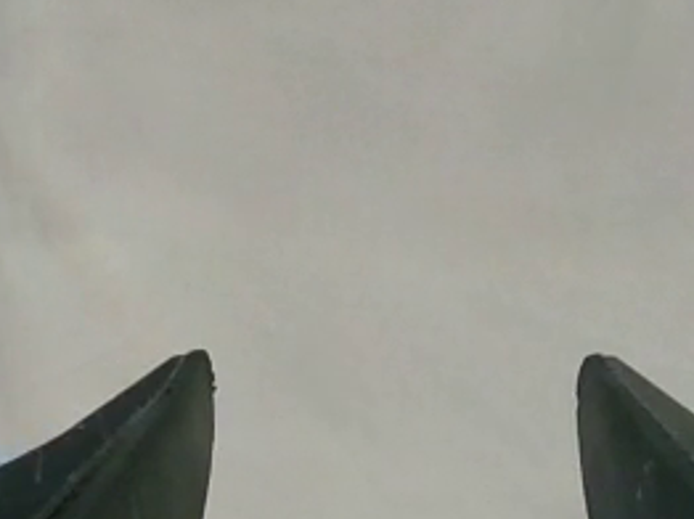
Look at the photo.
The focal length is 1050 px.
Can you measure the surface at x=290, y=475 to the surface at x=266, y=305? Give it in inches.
3.1 in.
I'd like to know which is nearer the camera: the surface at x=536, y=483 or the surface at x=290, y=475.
The surface at x=536, y=483.
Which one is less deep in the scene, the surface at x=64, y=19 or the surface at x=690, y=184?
The surface at x=690, y=184.
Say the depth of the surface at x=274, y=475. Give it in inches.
16.5 in.
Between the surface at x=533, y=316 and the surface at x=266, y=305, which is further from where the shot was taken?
The surface at x=266, y=305.
